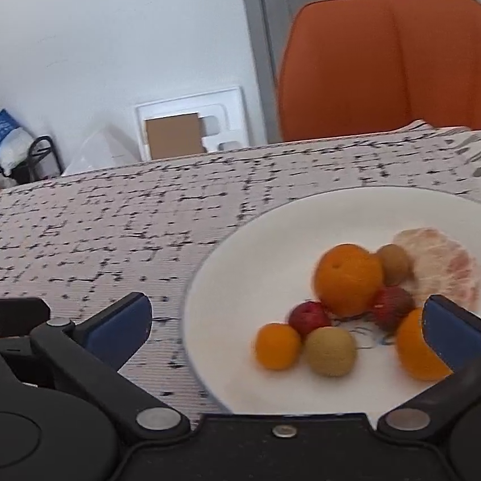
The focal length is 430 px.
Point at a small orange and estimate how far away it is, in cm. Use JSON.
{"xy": [349, 272], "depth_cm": 22.6}
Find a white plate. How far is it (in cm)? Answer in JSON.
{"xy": [248, 285], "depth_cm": 25.7}
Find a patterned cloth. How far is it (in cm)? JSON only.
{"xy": [81, 241], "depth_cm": 36.7}
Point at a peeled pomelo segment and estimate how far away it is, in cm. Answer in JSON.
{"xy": [444, 270], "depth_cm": 23.7}
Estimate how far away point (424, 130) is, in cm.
48.1
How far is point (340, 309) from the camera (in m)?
0.227
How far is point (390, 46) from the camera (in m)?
0.721
